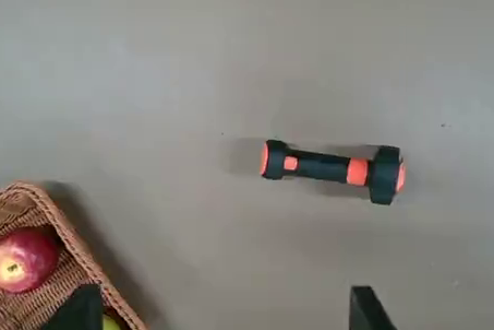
The scanner at x=334, y=169 appears at a camera distance of 510mm.
Lining my fingers up with the scanner at x=334, y=169 takes a sideways move of 103mm to the right.
